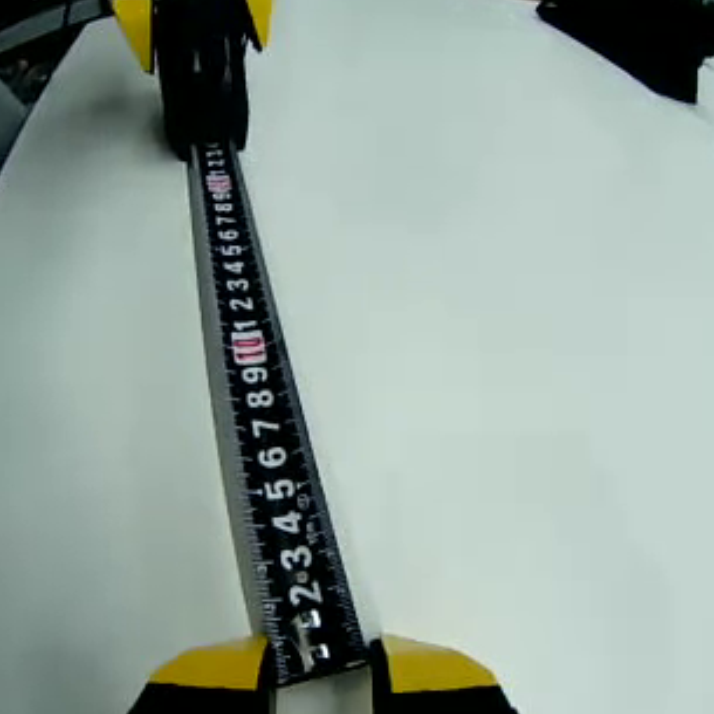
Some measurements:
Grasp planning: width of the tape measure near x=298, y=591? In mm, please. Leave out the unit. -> 27
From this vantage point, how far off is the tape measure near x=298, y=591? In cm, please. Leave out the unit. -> 12.3
